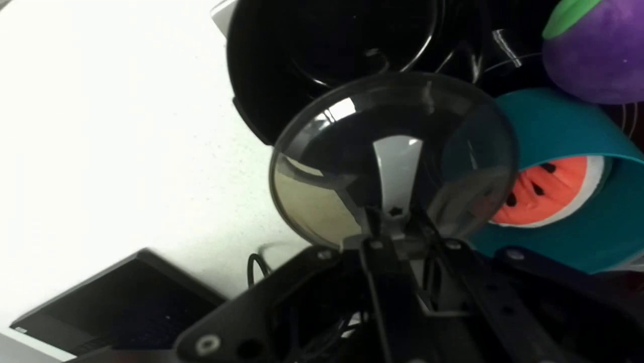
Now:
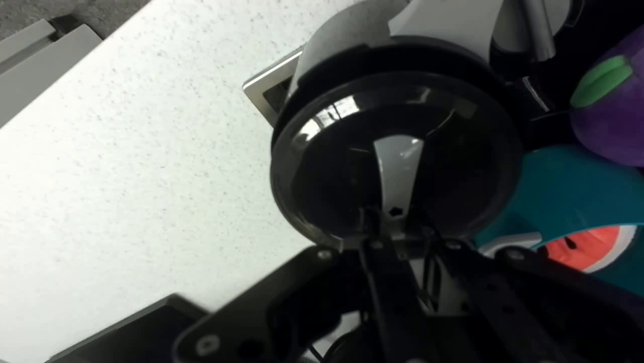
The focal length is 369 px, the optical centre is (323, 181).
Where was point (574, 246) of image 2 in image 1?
[541, 192]
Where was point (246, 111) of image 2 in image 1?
[215, 41]
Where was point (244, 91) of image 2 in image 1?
[212, 17]
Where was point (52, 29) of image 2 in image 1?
out of view
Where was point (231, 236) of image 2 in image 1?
[202, 185]
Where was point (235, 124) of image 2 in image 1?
[204, 57]
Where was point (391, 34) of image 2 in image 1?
out of view
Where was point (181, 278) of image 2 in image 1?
[151, 231]
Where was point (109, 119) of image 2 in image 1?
[72, 47]
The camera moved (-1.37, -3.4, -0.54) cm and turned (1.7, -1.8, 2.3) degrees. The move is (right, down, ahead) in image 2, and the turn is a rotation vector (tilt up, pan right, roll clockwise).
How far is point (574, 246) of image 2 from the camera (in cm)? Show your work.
Match in image 1: (541, 192)
Lens distortion: small
Corrected for the turn = (541, 192) rotated by (-1.7, 1.8, -2.3) degrees = (558, 194)
Parallax in y = 194 - 246 = -52 px
Pixels from centre = 194 - 181 = 13 px
Depth = (focal length * move down - pixels from centre * move ahead) / parallax = (369 * (-3.4) - 13 * (-0.54)) / (-52) = (-1254.6 - (-7.02)) / (-52) = -1247.58 / (-52) = 24.0 cm
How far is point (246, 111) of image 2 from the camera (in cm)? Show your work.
Match in image 1: (215, 41)
Lens distortion: small
Corrected for the turn = (215, 41) rotated by (-1.7, 1.8, -2.3) degrees = (223, 59)
Parallax in y = 59 - 111 = -52 px
Pixels from centre = 59 - 181 = -122 px
Depth = (focal length * move down - pixels from centre * move ahead) / parallax = (369 * (-3.4) - (-122) * (-0.54)) / (-52) = (-1254.6 - 65.88) / (-52) = -1320.48 / (-52) = 25.4 cm
